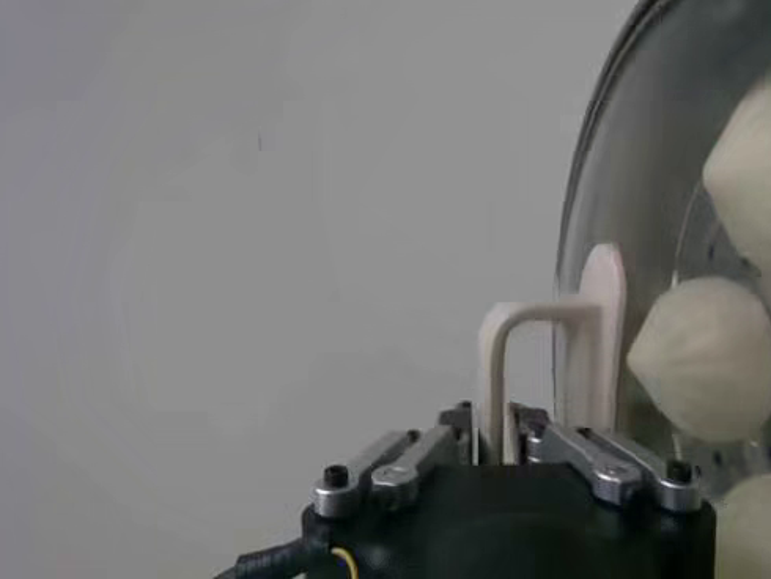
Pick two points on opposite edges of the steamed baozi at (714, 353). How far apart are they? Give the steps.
Real size ≈ 7.1 cm
Edge pixels: (677, 427), (746, 290)
Size in the image = √((746 - 677)² + (427 - 290)²) = 153 px
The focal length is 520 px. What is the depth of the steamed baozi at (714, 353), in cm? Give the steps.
Depth = focal length × real size / size in the image = 520 × 7.1 / 153 = 24.1 cm
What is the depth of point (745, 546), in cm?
18.2
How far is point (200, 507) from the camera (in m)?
0.534
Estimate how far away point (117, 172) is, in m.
0.483
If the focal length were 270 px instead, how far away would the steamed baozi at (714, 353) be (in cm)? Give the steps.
Depth = focal length × real size / size in the image = 270 × 7.1 / 153 = 12.5 cm
